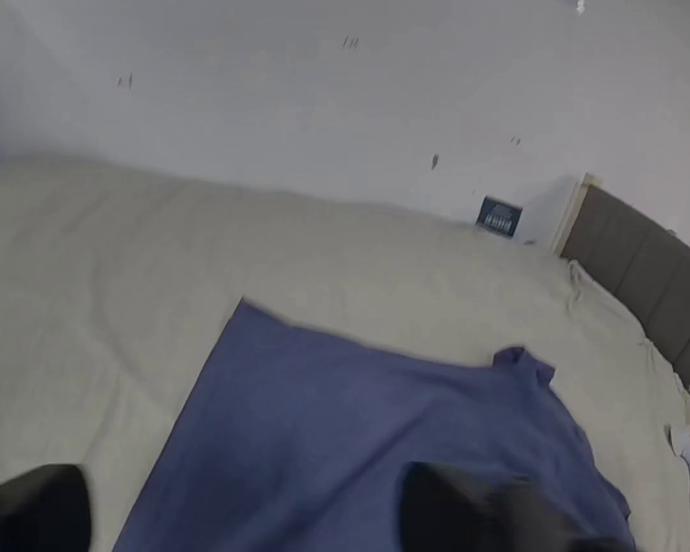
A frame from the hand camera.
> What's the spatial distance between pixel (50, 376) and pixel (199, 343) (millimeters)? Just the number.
179
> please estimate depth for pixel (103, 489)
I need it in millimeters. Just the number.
218
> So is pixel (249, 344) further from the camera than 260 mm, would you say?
Yes.
